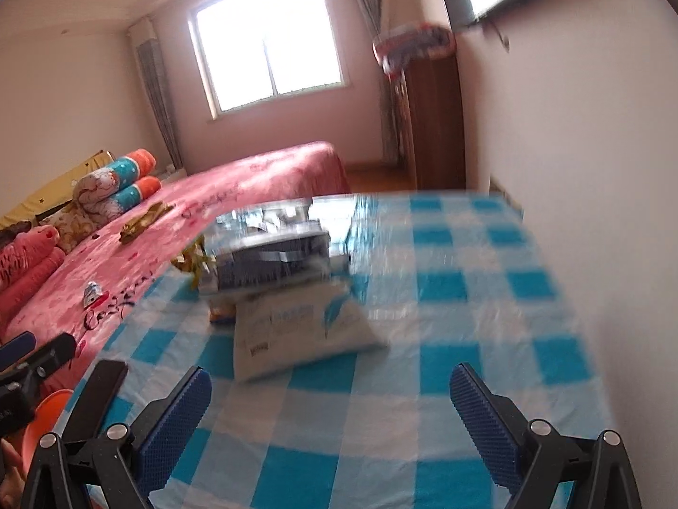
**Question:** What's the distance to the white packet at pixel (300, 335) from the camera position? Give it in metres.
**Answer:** 0.267 m

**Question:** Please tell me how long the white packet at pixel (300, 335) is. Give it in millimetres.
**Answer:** 132 mm

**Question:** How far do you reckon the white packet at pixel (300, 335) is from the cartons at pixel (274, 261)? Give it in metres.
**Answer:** 0.082 m

